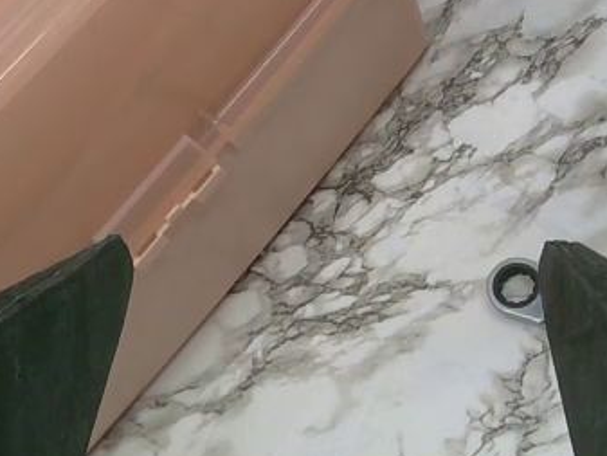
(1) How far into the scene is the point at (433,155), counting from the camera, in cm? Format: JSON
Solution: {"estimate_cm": 44.5}
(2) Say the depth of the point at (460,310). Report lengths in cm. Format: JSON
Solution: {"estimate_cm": 39.4}
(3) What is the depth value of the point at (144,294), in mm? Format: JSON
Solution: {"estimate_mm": 401}
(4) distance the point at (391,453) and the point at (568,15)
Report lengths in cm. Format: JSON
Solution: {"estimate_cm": 29.5}
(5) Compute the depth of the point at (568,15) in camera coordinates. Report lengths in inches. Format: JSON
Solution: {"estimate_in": 17.4}
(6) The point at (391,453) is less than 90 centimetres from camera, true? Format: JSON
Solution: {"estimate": true}
